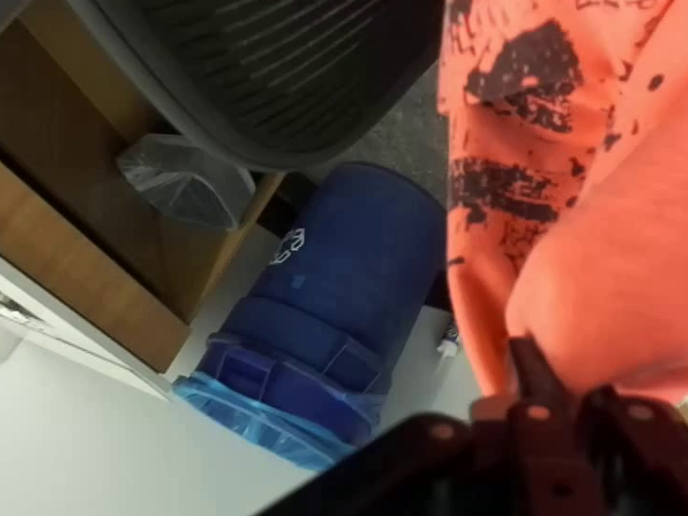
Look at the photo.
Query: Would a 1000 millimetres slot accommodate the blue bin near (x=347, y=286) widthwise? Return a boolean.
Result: true
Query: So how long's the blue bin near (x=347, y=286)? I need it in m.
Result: 1.001 metres
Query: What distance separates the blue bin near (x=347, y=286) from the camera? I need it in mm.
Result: 2113 millimetres
